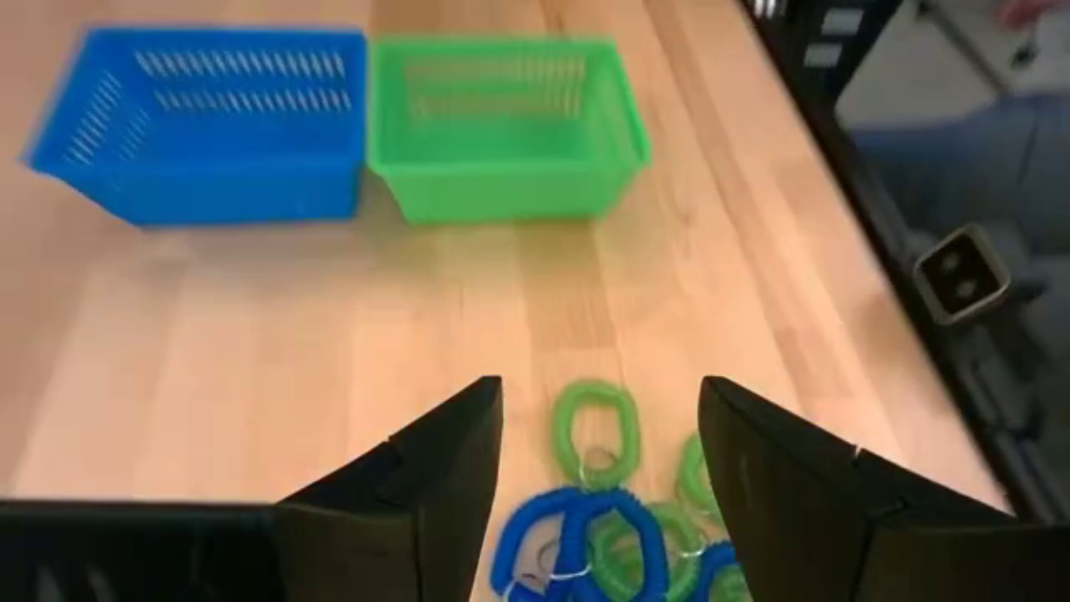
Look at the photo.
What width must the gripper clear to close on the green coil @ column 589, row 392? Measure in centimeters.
That'd be about 4.5 cm.
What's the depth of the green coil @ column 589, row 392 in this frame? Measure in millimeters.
The green coil @ column 589, row 392 sits about 286 mm away.
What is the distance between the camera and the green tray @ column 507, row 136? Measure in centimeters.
That's 37.3 cm.
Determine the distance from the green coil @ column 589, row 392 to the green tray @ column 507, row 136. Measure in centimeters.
It's about 19.1 cm.
